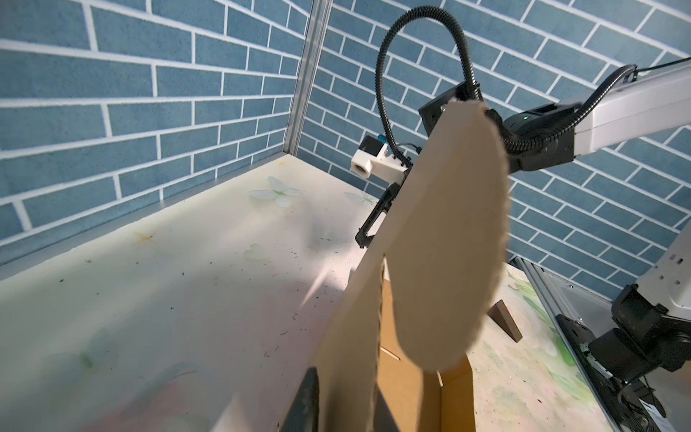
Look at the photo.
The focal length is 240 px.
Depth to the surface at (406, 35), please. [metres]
0.560 meters
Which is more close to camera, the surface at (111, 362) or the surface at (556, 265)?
The surface at (111, 362)
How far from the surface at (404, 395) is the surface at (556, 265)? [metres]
0.680 meters
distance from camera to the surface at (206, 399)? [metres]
0.207 meters
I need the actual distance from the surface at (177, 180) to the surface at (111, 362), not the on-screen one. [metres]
0.277 meters
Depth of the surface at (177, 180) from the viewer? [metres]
0.401 meters
